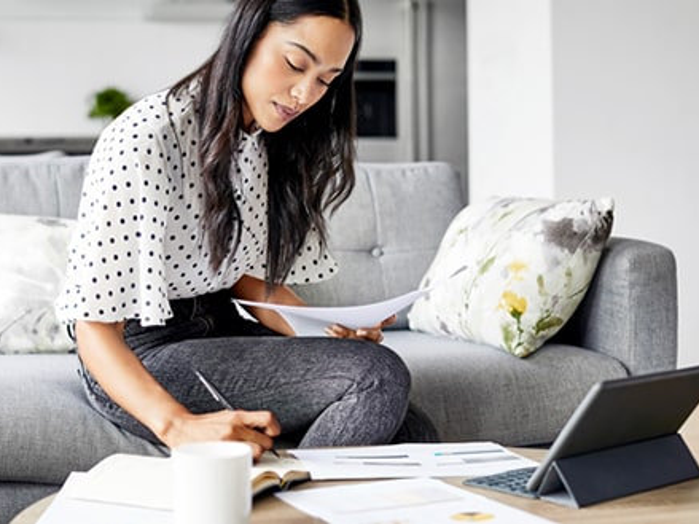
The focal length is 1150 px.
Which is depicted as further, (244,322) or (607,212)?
(607,212)

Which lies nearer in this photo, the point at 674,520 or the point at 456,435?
the point at 674,520

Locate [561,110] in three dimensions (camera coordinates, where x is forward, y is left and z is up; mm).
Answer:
(4359, -800, 572)

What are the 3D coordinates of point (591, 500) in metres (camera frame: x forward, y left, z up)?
(1.17, -0.24, -0.24)

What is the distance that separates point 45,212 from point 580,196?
7.73ft

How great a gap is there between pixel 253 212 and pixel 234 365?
0.29 meters

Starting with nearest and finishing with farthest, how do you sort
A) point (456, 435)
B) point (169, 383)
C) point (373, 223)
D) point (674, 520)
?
point (674, 520), point (169, 383), point (456, 435), point (373, 223)

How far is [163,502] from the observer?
1127 millimetres

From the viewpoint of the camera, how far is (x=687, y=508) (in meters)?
1.17

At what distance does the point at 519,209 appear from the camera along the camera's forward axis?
8.44ft

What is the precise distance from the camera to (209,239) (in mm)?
1789

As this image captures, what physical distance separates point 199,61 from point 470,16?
6.09 feet

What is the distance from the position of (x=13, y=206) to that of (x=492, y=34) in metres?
2.85

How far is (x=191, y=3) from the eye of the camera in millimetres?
6293

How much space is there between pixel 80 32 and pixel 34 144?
26.8 inches

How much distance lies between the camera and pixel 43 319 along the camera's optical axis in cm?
241

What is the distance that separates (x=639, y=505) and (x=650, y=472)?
0.27 feet

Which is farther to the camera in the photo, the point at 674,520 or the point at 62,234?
the point at 62,234

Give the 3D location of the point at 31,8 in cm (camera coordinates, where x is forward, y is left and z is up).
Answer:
(621, 174, 138)

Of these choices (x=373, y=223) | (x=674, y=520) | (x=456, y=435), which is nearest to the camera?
(x=674, y=520)

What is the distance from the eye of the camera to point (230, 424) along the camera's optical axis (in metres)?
1.36

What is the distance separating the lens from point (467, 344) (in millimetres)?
2456

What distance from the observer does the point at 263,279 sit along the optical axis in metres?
2.04
